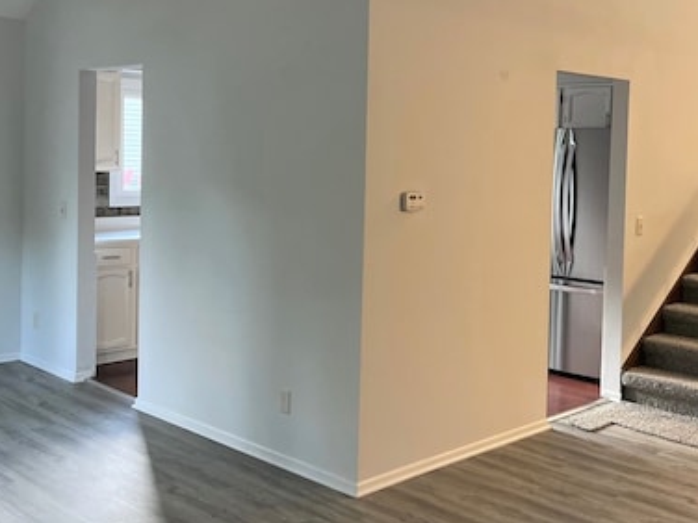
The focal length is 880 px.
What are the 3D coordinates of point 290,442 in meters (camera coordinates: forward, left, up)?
(4.18, 0.26, -0.83)

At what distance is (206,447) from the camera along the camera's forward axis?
452 cm

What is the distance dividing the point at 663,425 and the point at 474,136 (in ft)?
6.54

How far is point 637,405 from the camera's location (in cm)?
513

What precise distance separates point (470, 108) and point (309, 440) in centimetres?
169

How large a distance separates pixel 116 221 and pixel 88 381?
164 cm

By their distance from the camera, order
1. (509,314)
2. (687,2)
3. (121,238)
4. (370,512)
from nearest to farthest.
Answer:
(370,512) → (509,314) → (687,2) → (121,238)

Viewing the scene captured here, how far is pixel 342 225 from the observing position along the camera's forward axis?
12.5ft

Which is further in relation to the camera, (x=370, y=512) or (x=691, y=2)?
(x=691, y=2)

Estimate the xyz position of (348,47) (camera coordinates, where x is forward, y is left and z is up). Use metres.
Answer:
(3.69, 0.00, 0.91)

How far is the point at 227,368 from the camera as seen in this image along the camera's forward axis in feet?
14.8

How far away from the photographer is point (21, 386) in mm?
5681

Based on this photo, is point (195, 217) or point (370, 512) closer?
point (370, 512)

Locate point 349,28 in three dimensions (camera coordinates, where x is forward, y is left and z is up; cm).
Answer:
(367, 0, 99)

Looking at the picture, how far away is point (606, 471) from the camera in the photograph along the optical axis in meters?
4.15

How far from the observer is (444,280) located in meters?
4.09

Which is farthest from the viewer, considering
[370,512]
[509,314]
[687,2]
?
[687,2]

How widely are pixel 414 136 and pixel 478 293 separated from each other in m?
0.89

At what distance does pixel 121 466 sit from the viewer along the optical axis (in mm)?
4292

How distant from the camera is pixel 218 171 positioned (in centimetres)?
448

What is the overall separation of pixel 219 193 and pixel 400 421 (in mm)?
1458

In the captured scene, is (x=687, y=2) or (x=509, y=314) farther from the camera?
(x=687, y=2)

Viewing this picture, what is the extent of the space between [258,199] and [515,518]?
1.85m
